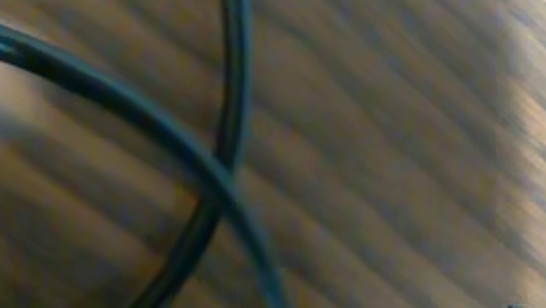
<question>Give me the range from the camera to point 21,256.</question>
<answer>Approx. 0.100 metres.</answer>
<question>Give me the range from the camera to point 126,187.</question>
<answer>Approx. 0.106 metres.</answer>
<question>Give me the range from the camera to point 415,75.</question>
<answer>Approx. 0.128 metres.</answer>
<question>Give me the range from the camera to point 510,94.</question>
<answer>Approx. 0.137 metres.</answer>
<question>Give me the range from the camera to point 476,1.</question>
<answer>Approx. 0.133 metres.</answer>
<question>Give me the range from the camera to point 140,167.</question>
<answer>Approx. 0.107 metres.</answer>
